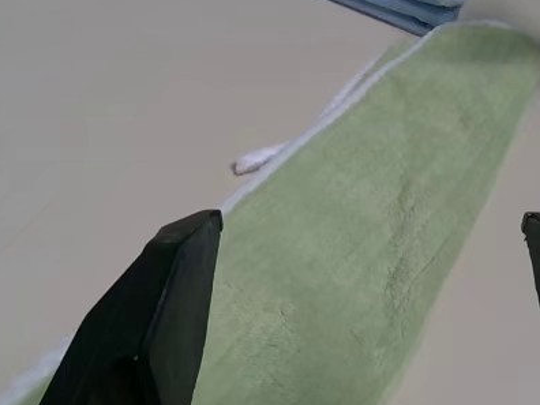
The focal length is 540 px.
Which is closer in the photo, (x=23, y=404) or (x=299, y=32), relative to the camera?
(x=23, y=404)

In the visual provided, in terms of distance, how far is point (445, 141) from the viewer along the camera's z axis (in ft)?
1.150

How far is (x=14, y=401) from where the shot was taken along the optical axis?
0.213 m

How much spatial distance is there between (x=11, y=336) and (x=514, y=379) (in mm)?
227

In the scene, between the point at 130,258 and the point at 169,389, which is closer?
the point at 169,389

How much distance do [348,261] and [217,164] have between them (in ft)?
0.324

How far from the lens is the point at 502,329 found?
271 millimetres

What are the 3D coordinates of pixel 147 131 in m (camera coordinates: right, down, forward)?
(-0.073, -0.043, 0.331)

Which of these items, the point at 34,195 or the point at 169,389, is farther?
the point at 34,195

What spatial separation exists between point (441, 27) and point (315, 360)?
13.01 inches

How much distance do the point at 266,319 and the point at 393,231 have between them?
0.305ft

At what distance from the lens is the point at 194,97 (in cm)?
36.0

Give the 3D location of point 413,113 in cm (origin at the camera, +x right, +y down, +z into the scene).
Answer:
(10.0, -6.1, 36.5)

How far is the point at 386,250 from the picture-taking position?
11.21 inches

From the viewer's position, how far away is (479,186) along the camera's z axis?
34.0cm

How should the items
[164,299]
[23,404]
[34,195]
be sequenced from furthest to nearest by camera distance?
[34,195] → [23,404] → [164,299]

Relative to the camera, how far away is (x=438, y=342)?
261 mm

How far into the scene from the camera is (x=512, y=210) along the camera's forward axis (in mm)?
333

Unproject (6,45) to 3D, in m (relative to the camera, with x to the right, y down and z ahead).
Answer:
(-0.175, -0.105, 0.370)

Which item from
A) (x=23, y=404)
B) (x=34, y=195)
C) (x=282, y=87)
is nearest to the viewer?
(x=23, y=404)

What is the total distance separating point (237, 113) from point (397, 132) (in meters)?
0.106

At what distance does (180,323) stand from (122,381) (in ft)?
0.061

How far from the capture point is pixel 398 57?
0.420m
